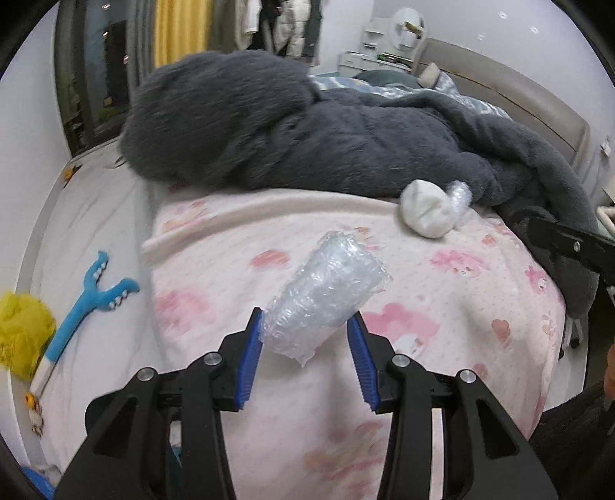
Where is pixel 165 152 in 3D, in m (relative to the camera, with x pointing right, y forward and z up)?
(-0.132, 0.179, 0.096)

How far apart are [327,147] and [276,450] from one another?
265 mm

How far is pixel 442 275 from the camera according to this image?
0.20 metres

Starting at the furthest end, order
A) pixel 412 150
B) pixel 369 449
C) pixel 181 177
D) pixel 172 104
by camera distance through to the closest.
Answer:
pixel 412 150
pixel 181 177
pixel 172 104
pixel 369 449

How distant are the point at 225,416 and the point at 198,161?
0.688ft

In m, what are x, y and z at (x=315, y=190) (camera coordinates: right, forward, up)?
(0.010, 0.246, 0.069)

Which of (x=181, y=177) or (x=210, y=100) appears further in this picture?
(x=181, y=177)

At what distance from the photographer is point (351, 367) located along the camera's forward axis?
132 mm

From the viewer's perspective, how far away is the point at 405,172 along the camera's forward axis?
0.25 meters

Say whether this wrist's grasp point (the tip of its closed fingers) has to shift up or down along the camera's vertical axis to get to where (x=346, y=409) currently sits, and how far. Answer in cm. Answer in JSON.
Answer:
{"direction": "down", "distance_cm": 5.4}

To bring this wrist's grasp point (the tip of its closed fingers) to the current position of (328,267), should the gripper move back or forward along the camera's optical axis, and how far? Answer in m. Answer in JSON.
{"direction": "back", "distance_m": 0.026}

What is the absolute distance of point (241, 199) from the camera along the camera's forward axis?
21.5cm

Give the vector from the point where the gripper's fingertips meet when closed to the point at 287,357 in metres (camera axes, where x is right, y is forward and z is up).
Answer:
(-0.011, 0.004, -0.028)

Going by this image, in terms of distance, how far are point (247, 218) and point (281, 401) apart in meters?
0.15

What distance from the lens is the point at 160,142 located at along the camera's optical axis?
0.554 feet

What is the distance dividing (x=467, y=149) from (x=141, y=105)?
1.630 ft

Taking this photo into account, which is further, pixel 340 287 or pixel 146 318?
pixel 146 318

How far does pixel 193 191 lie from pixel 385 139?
235mm

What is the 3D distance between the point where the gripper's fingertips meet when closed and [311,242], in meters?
0.09

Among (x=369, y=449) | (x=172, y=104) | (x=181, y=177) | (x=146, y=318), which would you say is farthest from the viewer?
(x=146, y=318)

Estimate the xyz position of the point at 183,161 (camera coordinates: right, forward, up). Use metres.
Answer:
(-0.116, 0.191, 0.088)

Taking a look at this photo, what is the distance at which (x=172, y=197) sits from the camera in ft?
0.74

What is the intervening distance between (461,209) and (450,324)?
17.3cm

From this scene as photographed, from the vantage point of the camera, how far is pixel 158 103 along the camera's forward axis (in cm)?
14.4

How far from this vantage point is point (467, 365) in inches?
5.07

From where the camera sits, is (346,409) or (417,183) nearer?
(346,409)

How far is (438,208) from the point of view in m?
0.22
